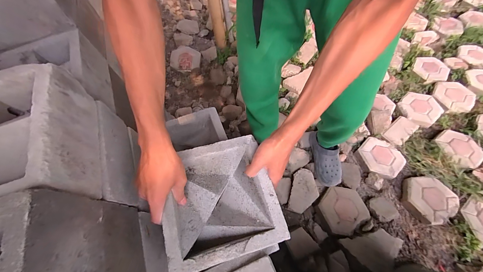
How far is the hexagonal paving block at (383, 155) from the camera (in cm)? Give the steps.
Opposite edges: (360, 145), (398, 173)
Physical span ≈ 23.3 cm
Span in pixels = √((398 − 360)² + (173 − 145)²) = 47 px
Focal length ≈ 200 px
Distance = focal length × physical span / span in pixels = 200 × 23.3 / 47 = 99.1 cm
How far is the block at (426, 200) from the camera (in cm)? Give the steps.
Opposite edges: (401, 200), (459, 200)
Physical span ≈ 25.8 cm
Span in pixels = 459 − 401 = 58 px
Distance = focal length × physical span / span in pixels = 200 × 25.8 / 58 = 89.0 cm
